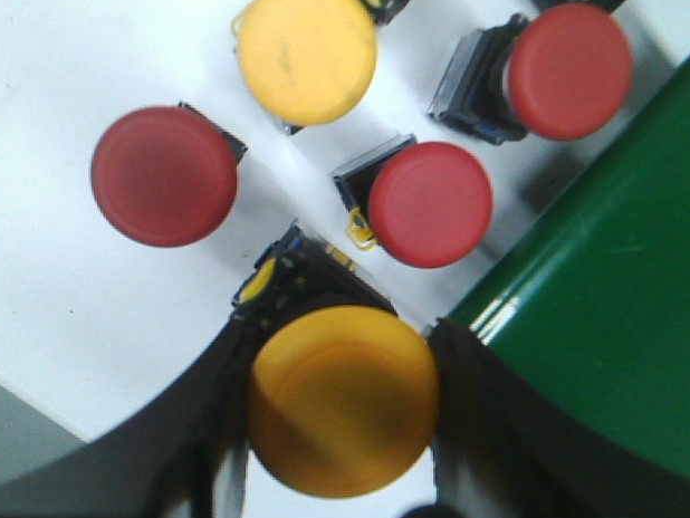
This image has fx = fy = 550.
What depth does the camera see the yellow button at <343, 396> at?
10.4 centimeters

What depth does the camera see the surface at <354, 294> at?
14.6 centimeters

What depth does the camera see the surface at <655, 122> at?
17.6 centimeters

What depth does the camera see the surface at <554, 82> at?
15.7 centimeters

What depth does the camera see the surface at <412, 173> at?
15.9 centimeters

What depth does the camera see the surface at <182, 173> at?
14.8 centimeters

